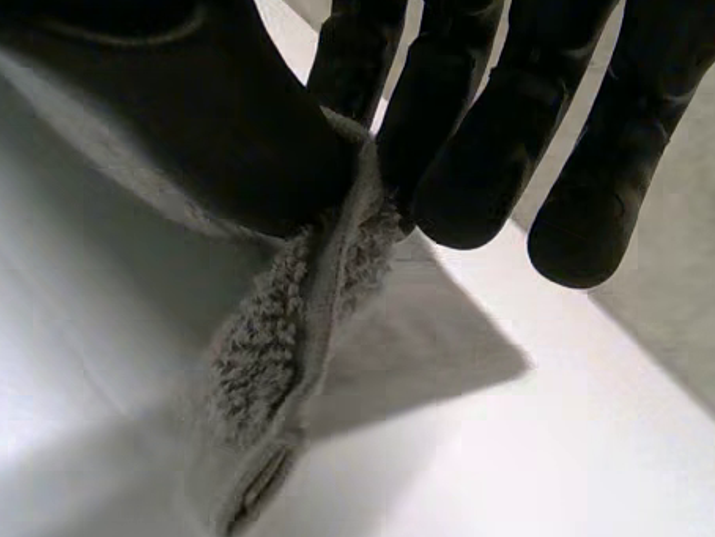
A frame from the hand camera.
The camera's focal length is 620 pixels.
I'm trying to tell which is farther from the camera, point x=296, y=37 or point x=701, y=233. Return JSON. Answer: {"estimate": "point x=296, y=37"}
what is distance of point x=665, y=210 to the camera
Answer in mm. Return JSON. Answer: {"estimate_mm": 615}
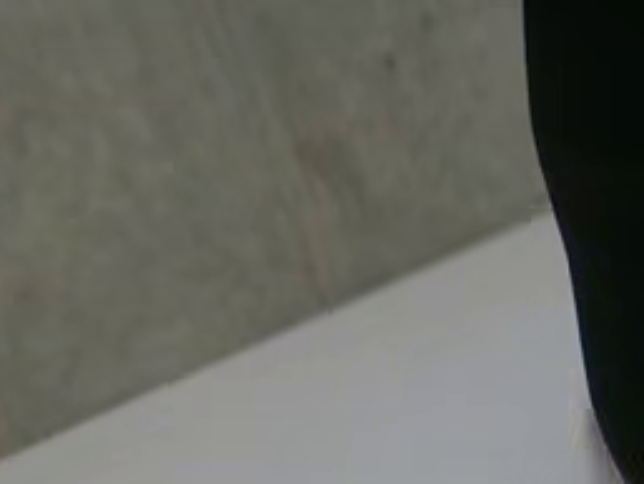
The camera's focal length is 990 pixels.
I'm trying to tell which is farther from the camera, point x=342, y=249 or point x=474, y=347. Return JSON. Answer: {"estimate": "point x=342, y=249"}
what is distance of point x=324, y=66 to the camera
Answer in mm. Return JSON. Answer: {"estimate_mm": 722}
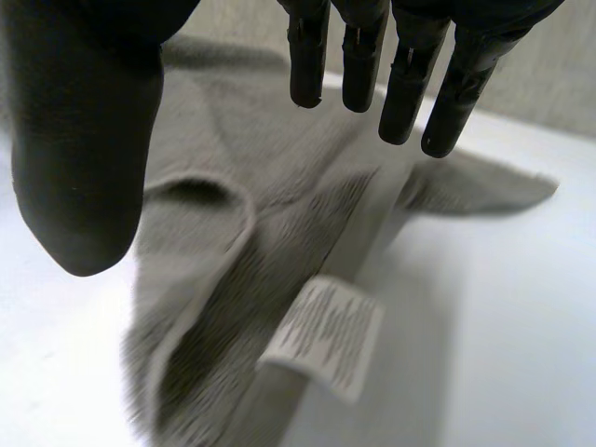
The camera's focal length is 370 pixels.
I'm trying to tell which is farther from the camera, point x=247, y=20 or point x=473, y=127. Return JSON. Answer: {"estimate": "point x=247, y=20"}
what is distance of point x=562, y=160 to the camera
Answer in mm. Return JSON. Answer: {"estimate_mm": 471}
